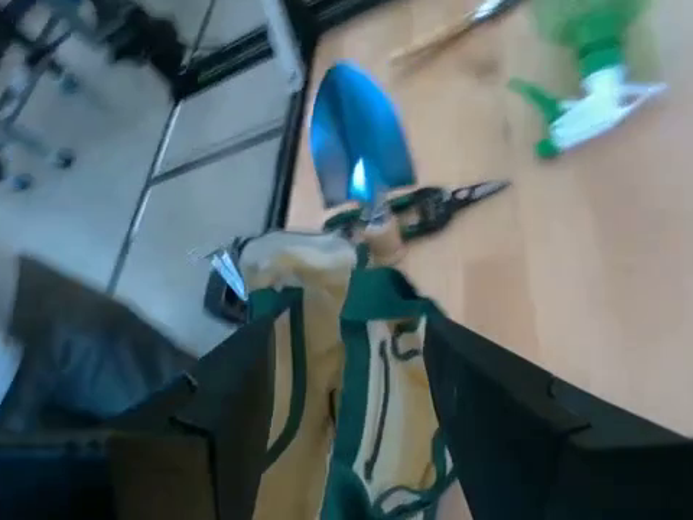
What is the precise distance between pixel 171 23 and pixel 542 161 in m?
0.620

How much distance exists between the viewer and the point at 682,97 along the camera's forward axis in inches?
14.06

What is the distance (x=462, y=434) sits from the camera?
0.289ft

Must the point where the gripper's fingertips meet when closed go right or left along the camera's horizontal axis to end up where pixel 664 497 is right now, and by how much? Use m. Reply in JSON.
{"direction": "right", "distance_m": 0.028}

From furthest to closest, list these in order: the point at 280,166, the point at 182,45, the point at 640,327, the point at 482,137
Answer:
the point at 182,45
the point at 280,166
the point at 482,137
the point at 640,327

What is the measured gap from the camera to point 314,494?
32.0 centimetres

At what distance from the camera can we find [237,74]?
0.727 metres

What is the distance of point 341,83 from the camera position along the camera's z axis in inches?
7.63

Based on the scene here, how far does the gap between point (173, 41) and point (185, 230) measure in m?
1.435

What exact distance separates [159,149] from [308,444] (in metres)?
2.619

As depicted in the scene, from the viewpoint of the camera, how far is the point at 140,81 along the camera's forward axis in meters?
3.264

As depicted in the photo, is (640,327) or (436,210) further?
(436,210)

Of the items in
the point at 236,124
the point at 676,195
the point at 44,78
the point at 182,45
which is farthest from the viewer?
the point at 44,78

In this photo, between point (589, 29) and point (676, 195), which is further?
point (589, 29)

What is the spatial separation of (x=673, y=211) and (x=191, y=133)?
251.2cm

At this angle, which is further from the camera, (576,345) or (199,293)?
(199,293)

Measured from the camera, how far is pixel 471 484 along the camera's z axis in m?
0.086

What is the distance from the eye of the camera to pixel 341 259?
0.266 metres

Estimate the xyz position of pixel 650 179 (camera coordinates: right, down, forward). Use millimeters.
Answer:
(210, -56, 339)

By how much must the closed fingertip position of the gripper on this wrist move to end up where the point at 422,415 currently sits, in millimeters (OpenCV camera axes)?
(35, 59, 125)

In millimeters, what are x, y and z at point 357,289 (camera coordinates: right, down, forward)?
(5, 14, 222)

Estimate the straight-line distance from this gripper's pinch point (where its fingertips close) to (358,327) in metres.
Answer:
0.115

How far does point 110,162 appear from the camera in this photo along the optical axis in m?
2.846

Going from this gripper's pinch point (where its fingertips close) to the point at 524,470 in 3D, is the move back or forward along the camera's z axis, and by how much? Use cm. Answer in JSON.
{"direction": "back", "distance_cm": 4.1}

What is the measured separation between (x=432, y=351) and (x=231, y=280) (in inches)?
8.61

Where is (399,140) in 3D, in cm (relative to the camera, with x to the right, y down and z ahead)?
(2.3, -5.4, 21.2)

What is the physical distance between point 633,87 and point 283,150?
35.5 centimetres
